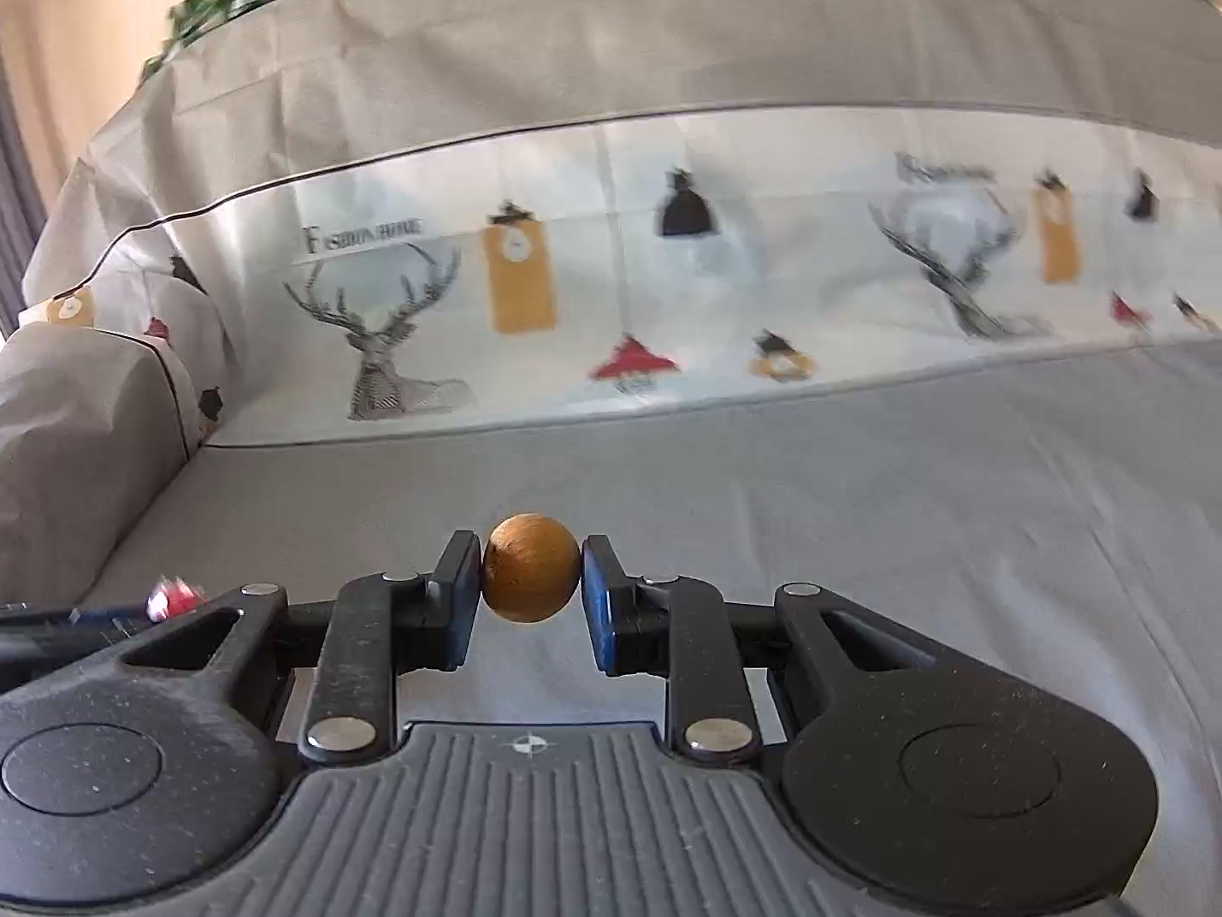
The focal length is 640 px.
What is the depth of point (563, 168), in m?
0.585
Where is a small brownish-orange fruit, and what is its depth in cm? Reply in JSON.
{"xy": [530, 571], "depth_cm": 13.1}
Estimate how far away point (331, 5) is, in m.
0.557
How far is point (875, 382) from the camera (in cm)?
50.9
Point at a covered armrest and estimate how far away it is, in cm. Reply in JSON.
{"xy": [17, 498], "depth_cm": 36.1}
